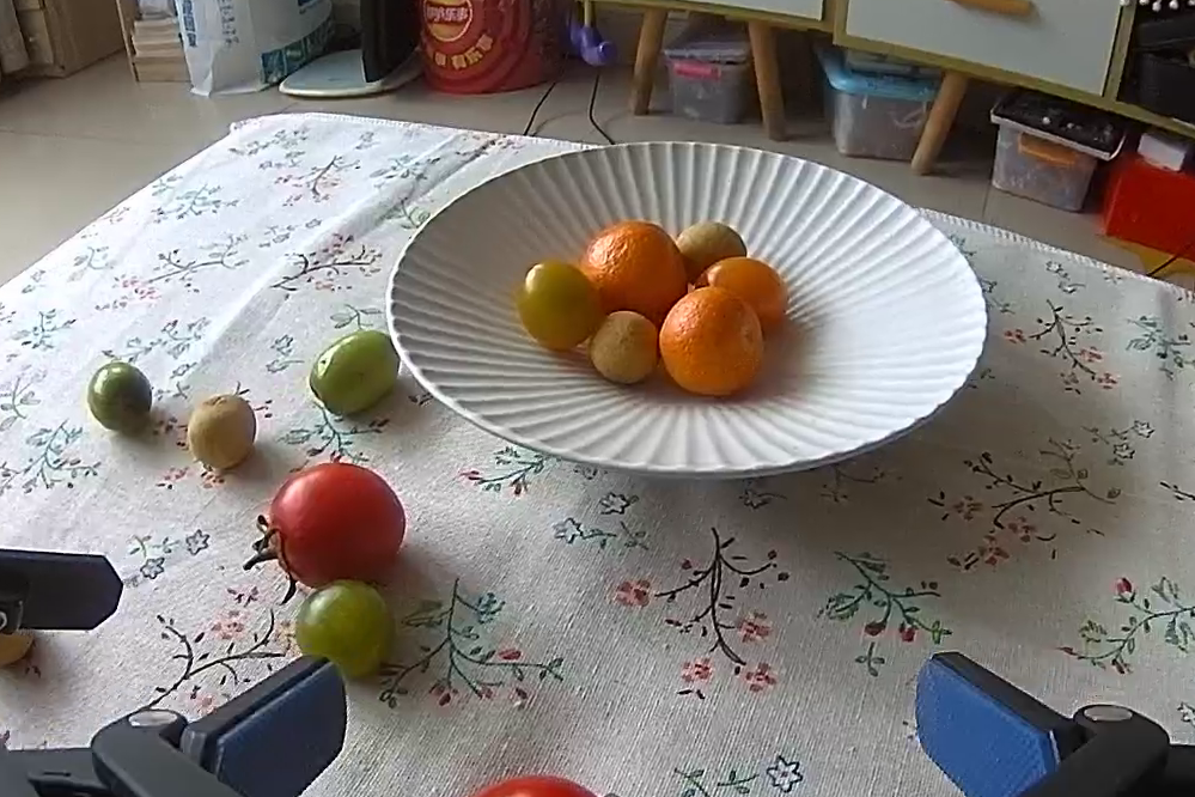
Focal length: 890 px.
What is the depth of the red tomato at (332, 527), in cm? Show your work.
Actual size ≈ 3.7 cm
Edge pixels: (309, 585), (357, 465)
Size in pixels = √((357 − 309)² + (585 − 465)²) = 129 px
Depth = focal length × actual size ÷ size in pixels = 890 × 3.7 ÷ 129 = 25.5 cm
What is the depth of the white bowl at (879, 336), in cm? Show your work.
Actual size ≈ 20.3 cm
Edge pixels: (387, 297), (985, 321)
Size in pixels = √((985 − 387)² + (321 − 297)²) = 598 px
Depth = focal length × actual size ÷ size in pixels = 890 × 20.3 ÷ 598 = 30.2 cm
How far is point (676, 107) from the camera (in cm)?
129.3
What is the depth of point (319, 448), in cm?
30.5
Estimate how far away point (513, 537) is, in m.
0.271
